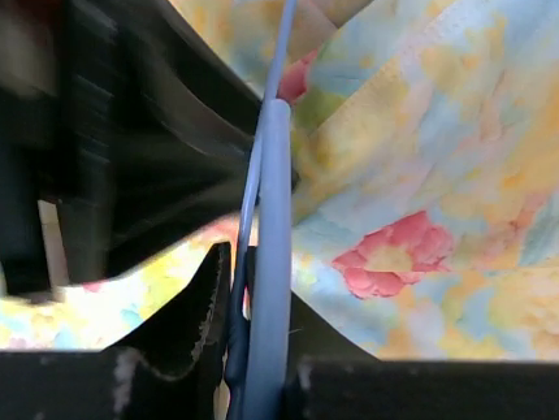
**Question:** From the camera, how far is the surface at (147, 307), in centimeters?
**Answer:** 27.4 cm

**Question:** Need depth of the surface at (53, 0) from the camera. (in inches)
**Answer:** 3.5 in

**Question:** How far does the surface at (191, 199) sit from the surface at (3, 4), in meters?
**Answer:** 0.085 m

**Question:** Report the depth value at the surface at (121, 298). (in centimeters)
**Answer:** 28.1 cm

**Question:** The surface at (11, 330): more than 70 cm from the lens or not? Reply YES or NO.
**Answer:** NO

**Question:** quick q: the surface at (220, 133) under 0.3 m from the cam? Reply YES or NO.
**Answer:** YES

